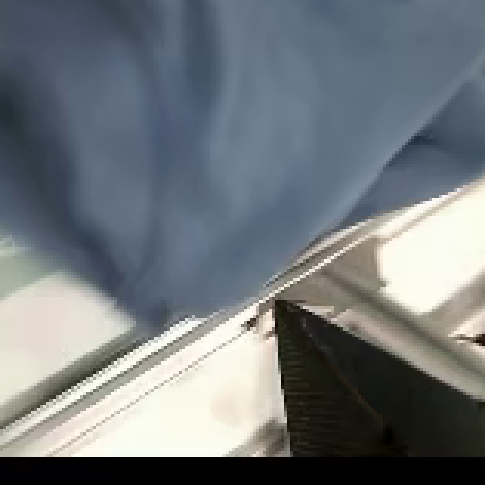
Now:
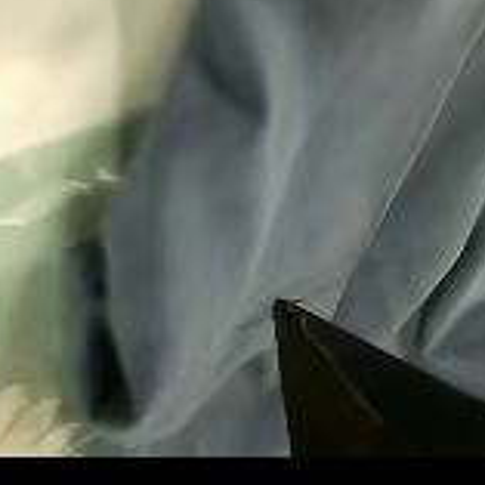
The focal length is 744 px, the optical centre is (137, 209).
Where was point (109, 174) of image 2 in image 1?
out of view
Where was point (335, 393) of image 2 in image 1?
on the gripper
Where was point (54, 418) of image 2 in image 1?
out of view
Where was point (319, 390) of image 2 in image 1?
on the gripper
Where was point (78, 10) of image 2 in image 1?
out of view
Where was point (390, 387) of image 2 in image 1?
on the gripper
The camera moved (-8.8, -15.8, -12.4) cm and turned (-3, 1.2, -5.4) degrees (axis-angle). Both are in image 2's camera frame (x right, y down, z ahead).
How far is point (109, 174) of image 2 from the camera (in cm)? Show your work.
In image 1: out of view, so can't triangulate
Depth by eye ≈ 22.4 cm
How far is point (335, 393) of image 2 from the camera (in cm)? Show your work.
In image 1: it moves with the camera, so can't triangulate
Depth by eye ≈ 9.2 cm
